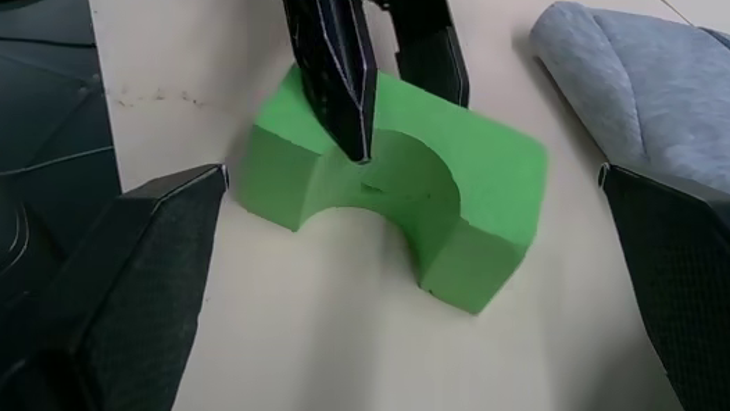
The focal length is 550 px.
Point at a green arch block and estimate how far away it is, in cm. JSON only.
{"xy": [453, 175], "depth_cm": 17.0}
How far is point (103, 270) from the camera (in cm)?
6.1
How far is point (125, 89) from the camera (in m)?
0.22
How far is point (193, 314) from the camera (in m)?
0.09
